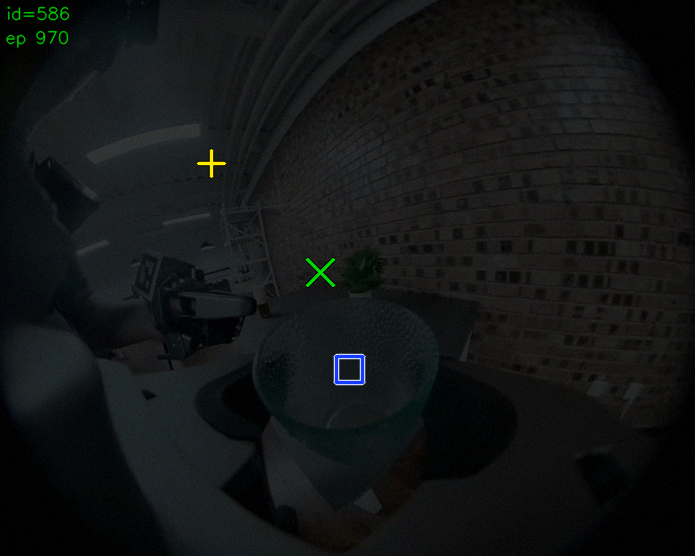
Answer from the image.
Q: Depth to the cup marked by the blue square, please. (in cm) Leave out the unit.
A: 10.6
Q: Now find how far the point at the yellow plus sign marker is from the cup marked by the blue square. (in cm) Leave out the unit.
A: 371.8
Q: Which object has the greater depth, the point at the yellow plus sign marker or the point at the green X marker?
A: point at the yellow plus sign marker
